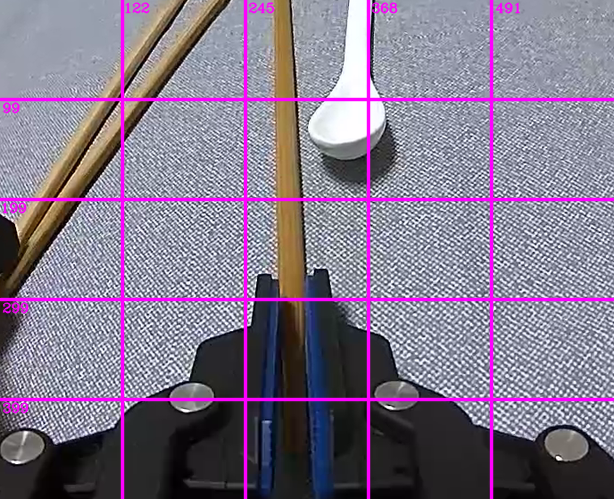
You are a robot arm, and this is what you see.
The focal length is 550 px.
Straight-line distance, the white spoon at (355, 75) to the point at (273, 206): 0.053 meters.
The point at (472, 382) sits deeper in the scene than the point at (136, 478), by 0.048 meters.
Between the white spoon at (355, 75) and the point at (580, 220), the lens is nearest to the point at (580, 220).
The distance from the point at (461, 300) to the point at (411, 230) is 0.025 meters.
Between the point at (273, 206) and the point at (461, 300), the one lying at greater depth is the point at (273, 206).
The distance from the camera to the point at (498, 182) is 0.144 meters.
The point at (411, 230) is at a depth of 0.141 meters.
